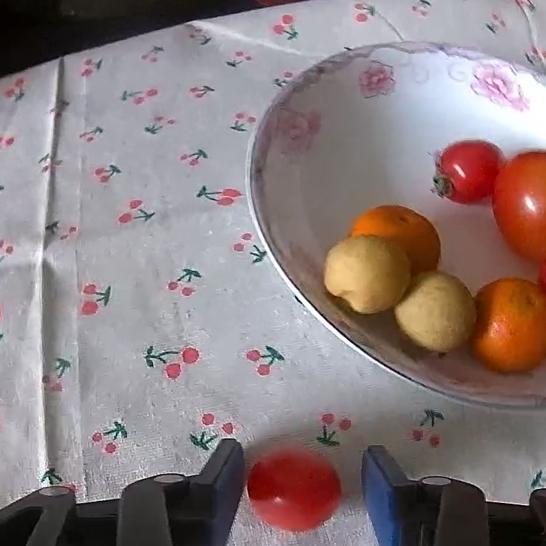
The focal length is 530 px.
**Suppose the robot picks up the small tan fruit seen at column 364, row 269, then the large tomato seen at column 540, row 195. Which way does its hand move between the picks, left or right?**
right

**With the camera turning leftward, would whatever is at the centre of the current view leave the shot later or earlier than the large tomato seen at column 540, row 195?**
later

